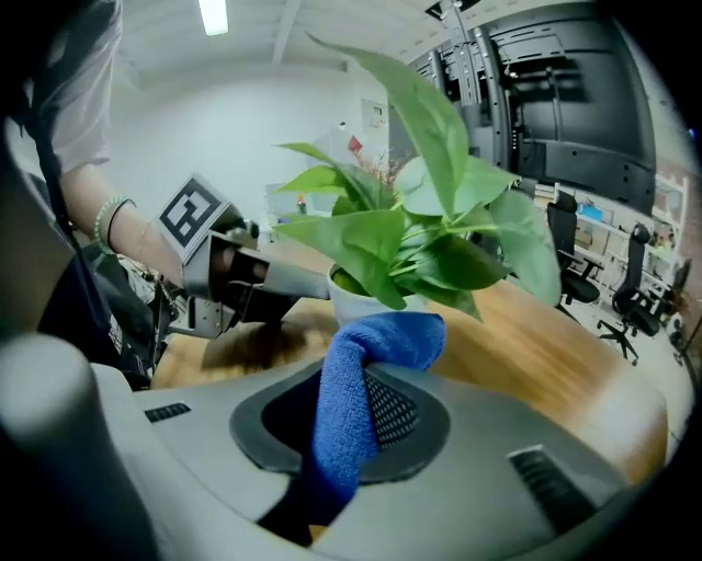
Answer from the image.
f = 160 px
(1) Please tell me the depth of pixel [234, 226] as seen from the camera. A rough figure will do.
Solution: ~16 cm
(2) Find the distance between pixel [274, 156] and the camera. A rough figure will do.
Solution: ~143 cm
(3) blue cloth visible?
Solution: yes
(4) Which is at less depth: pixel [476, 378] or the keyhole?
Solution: keyhole not found
